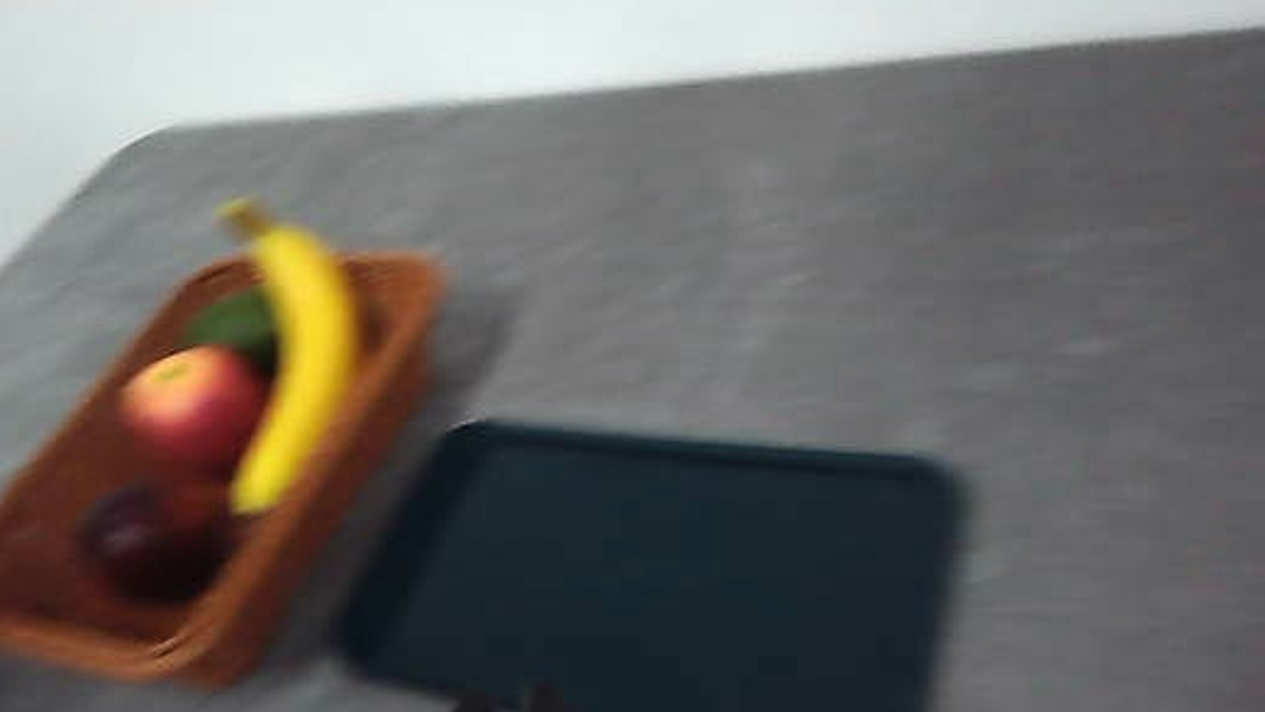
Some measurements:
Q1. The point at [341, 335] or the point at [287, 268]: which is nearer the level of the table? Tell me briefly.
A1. The point at [341, 335] is lower.

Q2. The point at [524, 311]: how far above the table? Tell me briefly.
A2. Its height is 0.000 meters.

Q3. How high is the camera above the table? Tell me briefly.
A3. The camera is at 0.393 meters.

